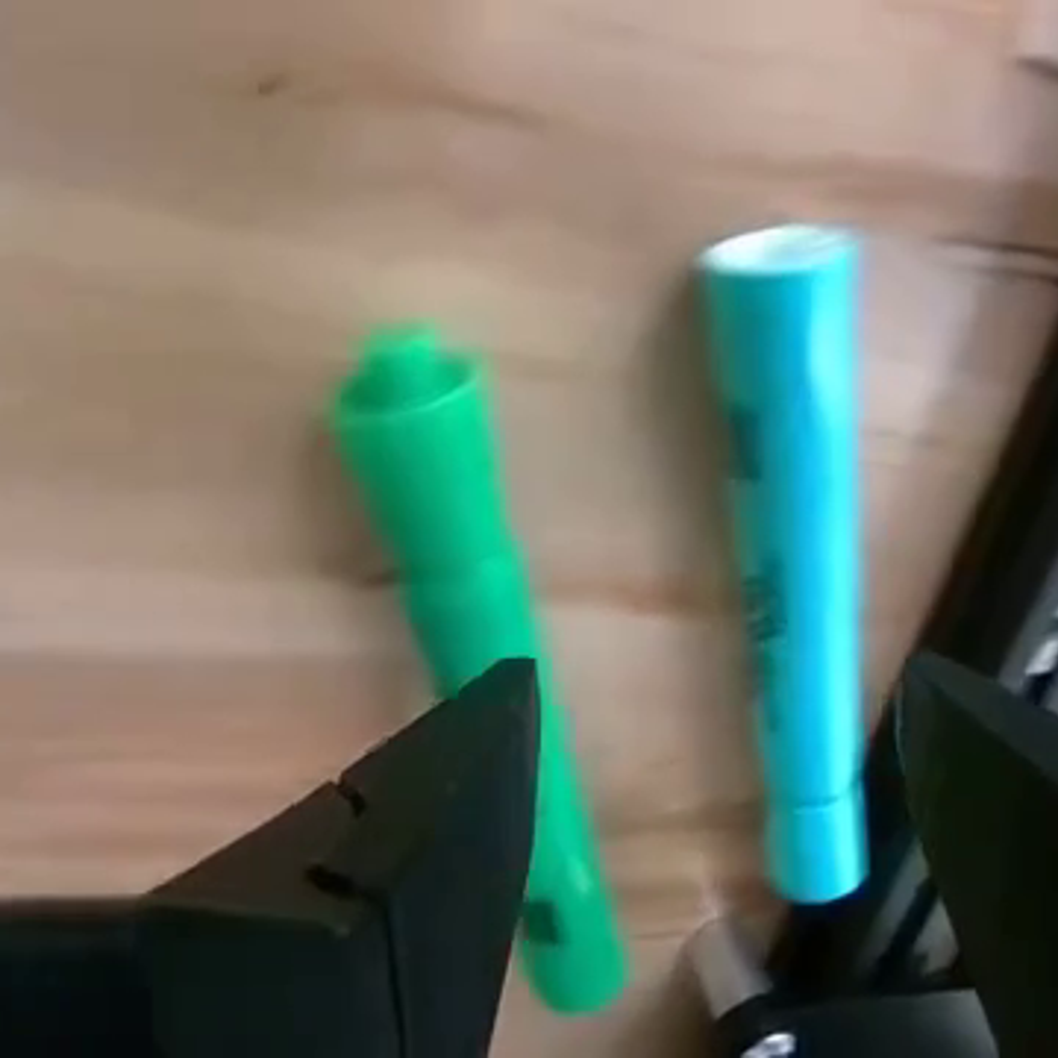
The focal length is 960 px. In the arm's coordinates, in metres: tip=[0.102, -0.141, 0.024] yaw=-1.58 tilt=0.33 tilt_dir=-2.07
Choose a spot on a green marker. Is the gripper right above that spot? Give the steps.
Green marker: at (409, 415)
Spot straight below the gripper: (628, 520)
Error right in the picture ≈ -0.031 m
Error up in the picture ≈ 0.028 m
Picture right, in the arm's axes = (cos(yaw), sin(yaw)) = (cos(-1.58), sin(-1.58)) = (-0.009, -1.000)
Picture up, in the arm's axes = (-sin(yaw), cos(yaw)) = (1.000, -0.009)
Move = error right * picture right + error up * picture up = -0.031 * (-0.009, -1.000) + 0.028 * (1.000, -0.009) = (0.028, 0.031) m
New position = tip + move = (0.102, -0.141) + (0.028, 0.031) = (0.130, -0.110) m
Length of the move = sqrt(0.028^2 + 0.031^2) = 0.042 m
Lined up (within 0.02 m)? 0.042 >= 0.02, so no
